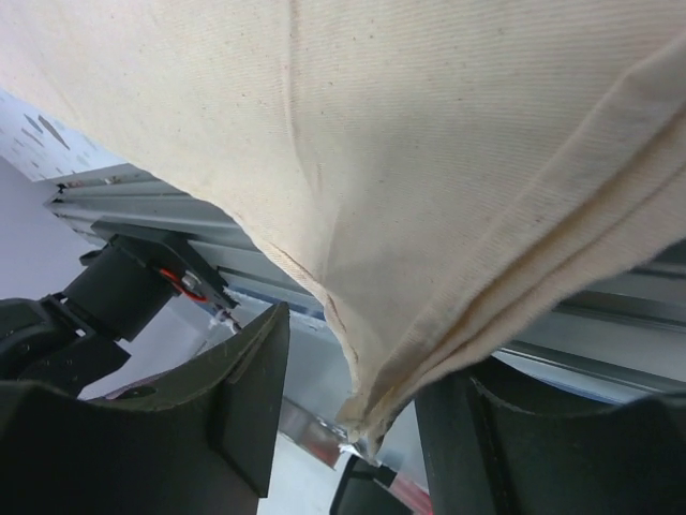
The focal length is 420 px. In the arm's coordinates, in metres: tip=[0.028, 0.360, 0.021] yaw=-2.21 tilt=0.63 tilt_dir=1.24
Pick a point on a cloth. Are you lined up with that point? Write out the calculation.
Cloth: at (444, 165)
Going straight down, the gripper lands at: (348, 313)
Offset right in the image ≈ 0.016 m
Offset up in the image ≈ 0.076 m
Image right, in the arm's axes = (cos(yaw), sin(yaw)) = (cos(-2.21), sin(-2.21)) = (-0.597, -0.803)
Image up, in the arm's axes = (-sin(yaw), cos(yaw)) = (0.803, -0.597)
Move = offset right * image right + offset up * image up = 0.016 * (-0.597, -0.803) + 0.076 * (0.803, -0.597) = (0.051, -0.058) m
Target = tip + move = (0.028, 0.360) + (0.051, -0.058) = (0.079, 0.302) m
Length of the move = sqrt(0.051^2 + (-0.058)^2) = 0.077 m
Lined up (within 0.02 m)? 0.077 >= 0.02, so no
